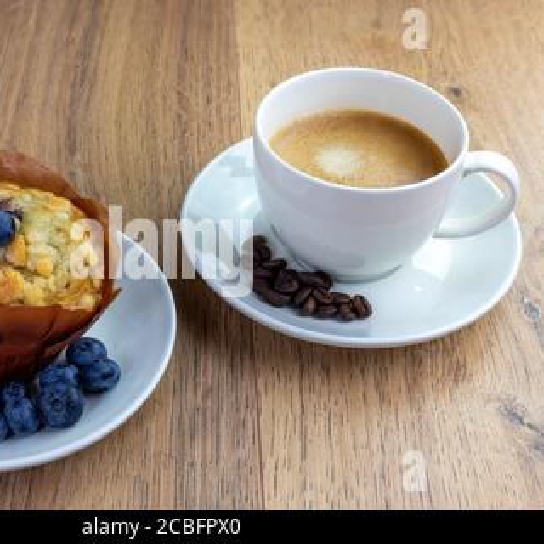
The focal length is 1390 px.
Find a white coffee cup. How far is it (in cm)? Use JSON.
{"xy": [369, 211], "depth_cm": 57.5}
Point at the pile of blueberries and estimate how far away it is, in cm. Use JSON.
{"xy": [28, 398], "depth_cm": 55.3}
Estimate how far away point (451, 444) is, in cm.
55.6
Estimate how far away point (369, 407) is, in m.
0.57
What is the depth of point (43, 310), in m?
0.55
